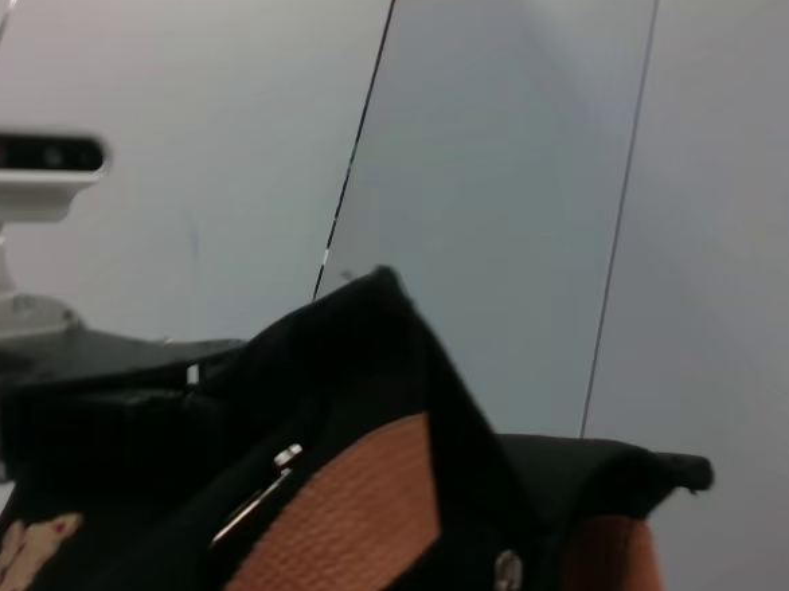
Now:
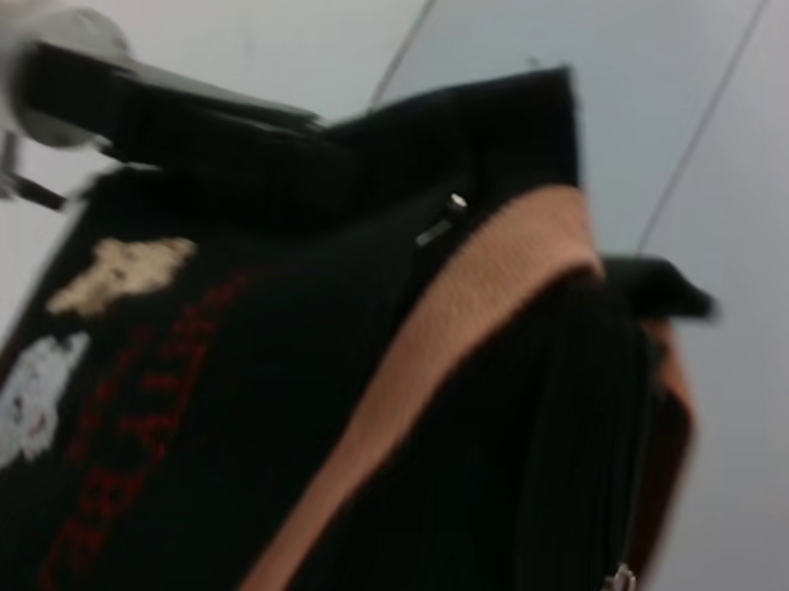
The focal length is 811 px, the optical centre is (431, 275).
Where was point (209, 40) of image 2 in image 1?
[162, 257]
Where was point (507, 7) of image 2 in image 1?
[427, 149]
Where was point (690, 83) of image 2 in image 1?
[605, 177]
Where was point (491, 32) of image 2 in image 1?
[419, 175]
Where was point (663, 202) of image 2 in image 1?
[613, 292]
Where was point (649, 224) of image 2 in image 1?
[607, 317]
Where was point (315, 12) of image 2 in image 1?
[254, 202]
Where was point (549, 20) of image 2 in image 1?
[466, 152]
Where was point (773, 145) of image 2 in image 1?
[695, 215]
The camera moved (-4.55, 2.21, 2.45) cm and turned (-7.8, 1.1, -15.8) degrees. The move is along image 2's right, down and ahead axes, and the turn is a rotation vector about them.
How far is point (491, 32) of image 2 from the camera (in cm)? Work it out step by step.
Match in image 1: (419, 175)
Lens distortion: small
Corrected for the turn = (419, 175) rotated by (7.8, -1.1, 15.8) degrees = (447, 60)
Disparity in x = 447 − 491 = -44 px
Pixels from centre = 447 − 431 = 16 px
Depth = (focal length × move right − pixels from centre × move ahead) ÷ disparity = (811 × (-4.55) − 16 × 2.45) ÷ (-44) = (-3690.05 − 39.2) ÷ (-44) = -3729.25 ÷ (-44) = 84.8 cm
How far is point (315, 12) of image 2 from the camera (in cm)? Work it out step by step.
Match in image 1: (254, 202)
Lens distortion: small
Corrected for the turn = (254, 202) rotated by (7.8, -1.1, 15.8) degrees = (276, 40)
Disparity in x = 276 − 315 = -39 px
Pixels from centre = 276 − 431 = -155 px
Depth = (focal length × move right − pixels from centre × move ahead) ÷ disparity = (811 × (-4.55) − (-155) × 2.45) ÷ (-39) = (-3690.05 − (-379.75)) ÷ (-39) = -3310.3 ÷ (-39) = 84.9 cm
